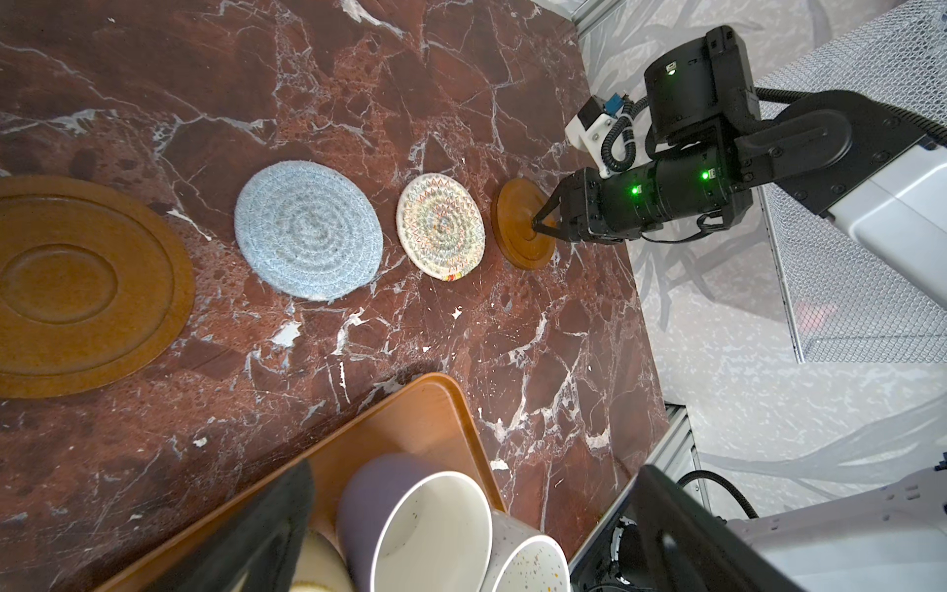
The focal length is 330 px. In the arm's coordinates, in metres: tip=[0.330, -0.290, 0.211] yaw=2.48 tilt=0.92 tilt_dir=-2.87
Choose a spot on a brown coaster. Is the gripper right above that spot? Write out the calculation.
Brown coaster: pixel (96, 272)
Spot straight below the gripper: (301, 420)
Gap right in the picture: about -0.117 m
Gap up in the picture: about 0.083 m
Picture right, in the arm's axes = (cos(yaw), sin(yaw)) = (cos(2.48), sin(2.48)) = (-0.789, 0.614)
Picture up, in the arm's axes = (-sin(yaw), cos(yaw)) = (-0.614, -0.789)
Move = gap right * picture right + gap up * picture up = -0.117 * (-0.789, 0.614) + 0.083 * (-0.614, -0.789) = (0.041, -0.137) m
Target = tip + move = (0.330, -0.290) + (0.041, -0.137) = (0.371, -0.427) m
Distance to move = sqrt(0.041^2 + (-0.137)^2) = 0.143 m
Lined up (within 0.02 m)? 0.143 >= 0.02, so no
